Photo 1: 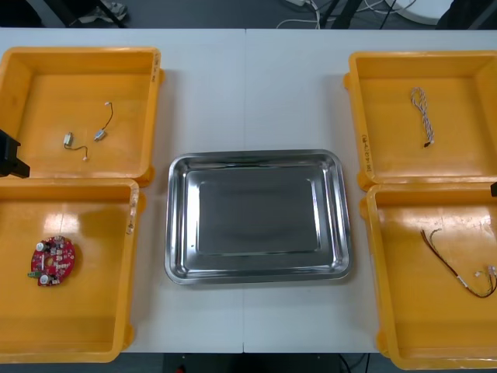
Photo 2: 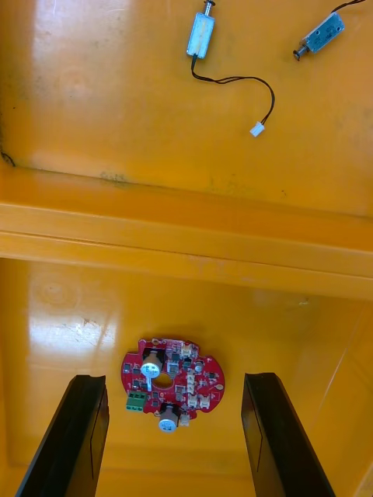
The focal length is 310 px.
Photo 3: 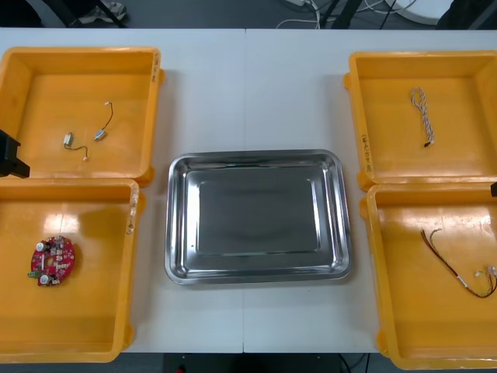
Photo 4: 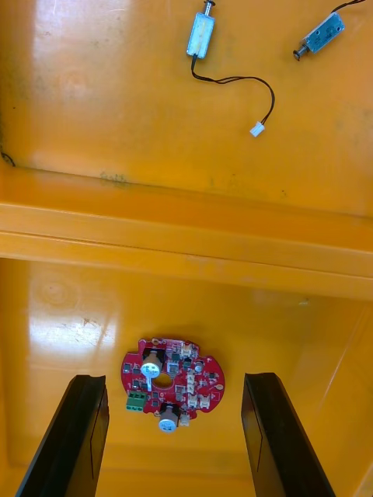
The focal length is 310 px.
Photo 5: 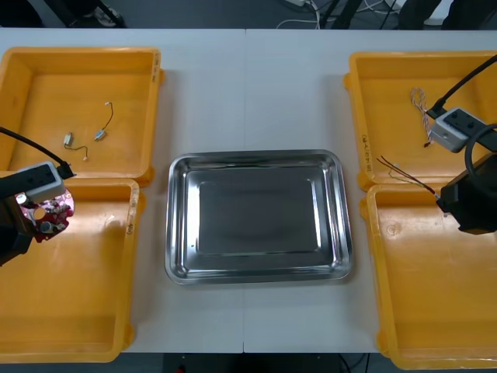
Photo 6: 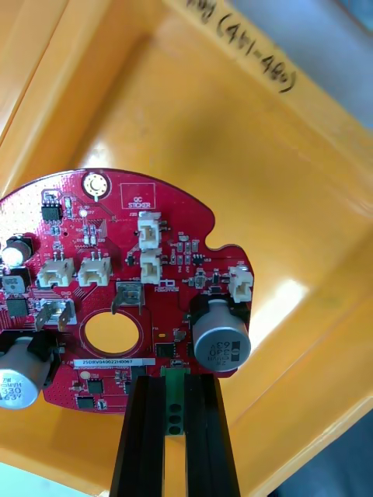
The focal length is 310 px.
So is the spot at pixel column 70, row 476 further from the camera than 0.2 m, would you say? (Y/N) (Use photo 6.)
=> Y
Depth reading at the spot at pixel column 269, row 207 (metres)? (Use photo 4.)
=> roughly 0.216 m
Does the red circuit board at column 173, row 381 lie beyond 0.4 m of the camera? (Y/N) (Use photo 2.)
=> N
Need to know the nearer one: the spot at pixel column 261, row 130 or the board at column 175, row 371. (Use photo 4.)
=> the spot at pixel column 261, row 130
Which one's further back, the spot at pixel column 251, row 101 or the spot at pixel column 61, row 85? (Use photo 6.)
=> the spot at pixel column 251, row 101
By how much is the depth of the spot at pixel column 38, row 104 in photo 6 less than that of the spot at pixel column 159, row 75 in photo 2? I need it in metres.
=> 0.039 m
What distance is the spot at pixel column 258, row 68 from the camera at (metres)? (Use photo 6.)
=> roughly 0.143 m
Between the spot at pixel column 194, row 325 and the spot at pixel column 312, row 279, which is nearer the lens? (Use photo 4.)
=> the spot at pixel column 312, row 279
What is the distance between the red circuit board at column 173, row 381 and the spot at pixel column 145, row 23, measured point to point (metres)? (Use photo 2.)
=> roughly 0.265 m
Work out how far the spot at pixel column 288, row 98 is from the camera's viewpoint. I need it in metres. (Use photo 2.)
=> roughly 0.194 m
